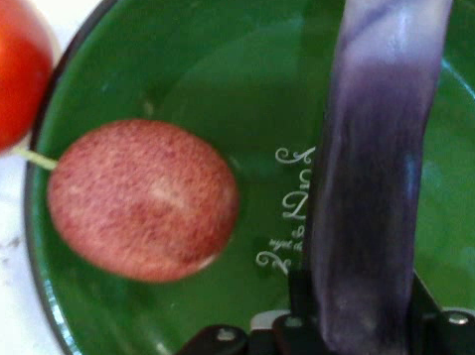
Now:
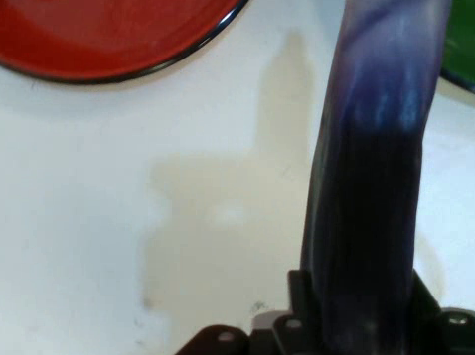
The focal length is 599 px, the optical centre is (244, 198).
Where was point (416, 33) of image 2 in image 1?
moved
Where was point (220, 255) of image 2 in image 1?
out of view
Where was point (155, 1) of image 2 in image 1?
out of view
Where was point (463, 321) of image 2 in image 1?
on the gripper
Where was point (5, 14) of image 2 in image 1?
out of view
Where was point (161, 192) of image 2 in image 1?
out of view
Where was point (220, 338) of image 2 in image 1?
on the gripper
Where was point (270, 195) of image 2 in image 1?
out of view
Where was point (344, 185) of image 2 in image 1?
moved
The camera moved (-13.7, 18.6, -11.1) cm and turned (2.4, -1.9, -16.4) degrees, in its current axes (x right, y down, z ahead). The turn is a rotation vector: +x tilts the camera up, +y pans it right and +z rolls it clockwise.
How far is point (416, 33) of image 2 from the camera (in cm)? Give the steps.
Same point in image 1: it moved, so can't triangulate
Depth by eye ≈ 16.0 cm
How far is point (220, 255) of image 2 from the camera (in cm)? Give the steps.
Same point in image 1: out of view, so can't triangulate
Depth by eye ≈ 37.8 cm
